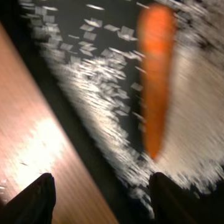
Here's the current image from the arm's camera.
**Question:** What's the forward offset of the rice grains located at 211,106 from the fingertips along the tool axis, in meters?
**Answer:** 0.093 meters

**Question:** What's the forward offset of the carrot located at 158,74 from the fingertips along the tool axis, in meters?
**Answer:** 0.108 meters

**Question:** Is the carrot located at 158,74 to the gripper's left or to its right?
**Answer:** Right

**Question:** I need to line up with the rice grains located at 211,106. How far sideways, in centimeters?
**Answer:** Right by 10.0 centimeters

